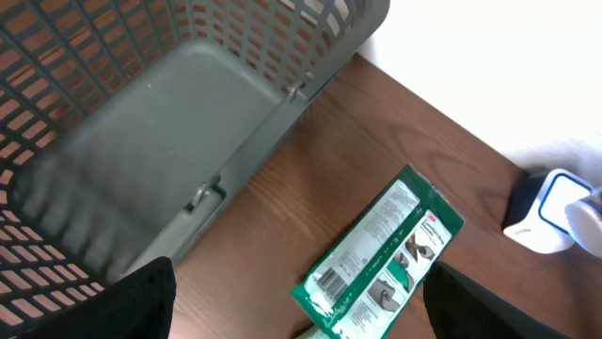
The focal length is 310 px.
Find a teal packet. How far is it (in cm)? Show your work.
Position in the image: (356, 290)
Opposite edges: (348, 232), (414, 291)
Span in the image = sqrt((414 - 348)**2 + (291 - 232)**2) = 89 px
Actual span ~ 13.2 cm
Distance from the camera = focal length * actual span / span in the image = 310 * 13.2 / 89 = 46.0 cm
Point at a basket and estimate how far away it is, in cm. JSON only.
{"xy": [160, 88], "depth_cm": 48.7}
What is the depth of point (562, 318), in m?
0.50
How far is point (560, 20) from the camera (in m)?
0.38
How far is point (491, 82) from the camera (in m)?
0.49
